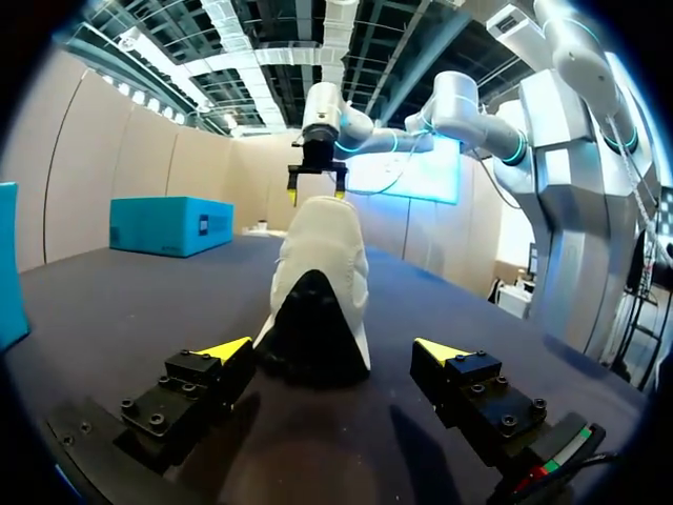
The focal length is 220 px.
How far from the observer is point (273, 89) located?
142.43 inches

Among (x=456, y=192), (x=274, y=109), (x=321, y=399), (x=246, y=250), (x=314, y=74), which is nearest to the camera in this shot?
(x=321, y=399)

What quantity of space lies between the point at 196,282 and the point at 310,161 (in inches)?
13.68

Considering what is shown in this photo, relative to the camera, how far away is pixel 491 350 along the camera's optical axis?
18.5cm

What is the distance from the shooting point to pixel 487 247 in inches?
94.07

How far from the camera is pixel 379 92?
3904 mm

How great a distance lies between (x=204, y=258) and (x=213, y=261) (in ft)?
0.137

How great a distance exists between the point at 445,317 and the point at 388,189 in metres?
1.837

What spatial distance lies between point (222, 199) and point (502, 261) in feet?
12.194

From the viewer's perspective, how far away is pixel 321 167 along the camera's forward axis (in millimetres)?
480

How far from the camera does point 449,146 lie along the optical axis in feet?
5.607

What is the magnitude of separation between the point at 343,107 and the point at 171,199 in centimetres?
48.5

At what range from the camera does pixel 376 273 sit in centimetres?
53.5

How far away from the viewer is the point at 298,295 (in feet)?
0.402

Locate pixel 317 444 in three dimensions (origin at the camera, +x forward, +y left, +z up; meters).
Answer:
(0.086, 0.009, -0.098)

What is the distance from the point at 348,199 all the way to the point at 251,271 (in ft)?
6.488

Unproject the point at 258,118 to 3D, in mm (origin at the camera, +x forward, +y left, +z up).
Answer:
(4740, 2000, 3631)

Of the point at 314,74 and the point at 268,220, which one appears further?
the point at 314,74

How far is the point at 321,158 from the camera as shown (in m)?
0.461

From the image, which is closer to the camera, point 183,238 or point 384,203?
point 183,238

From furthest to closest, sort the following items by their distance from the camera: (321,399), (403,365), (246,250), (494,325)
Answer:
(246,250)
(494,325)
(403,365)
(321,399)

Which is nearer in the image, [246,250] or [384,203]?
[246,250]

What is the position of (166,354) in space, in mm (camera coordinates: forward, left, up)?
(127, 134, -77)
